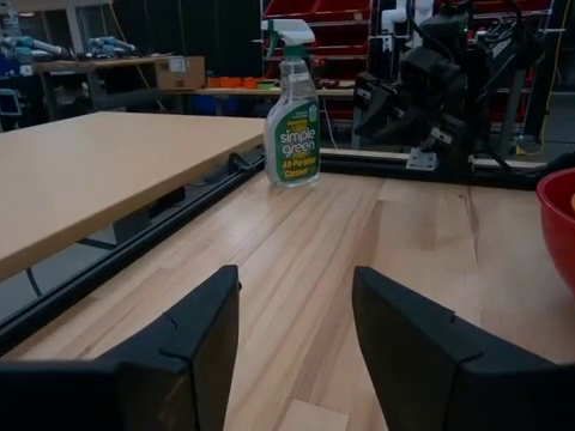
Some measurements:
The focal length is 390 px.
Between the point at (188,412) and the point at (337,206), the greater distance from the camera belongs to the point at (337,206).
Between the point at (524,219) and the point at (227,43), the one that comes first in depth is the point at (524,219).
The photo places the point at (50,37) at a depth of 4397 mm.
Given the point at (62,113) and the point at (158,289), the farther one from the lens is the point at (62,113).
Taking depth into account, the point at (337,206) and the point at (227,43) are 4029 mm apart.
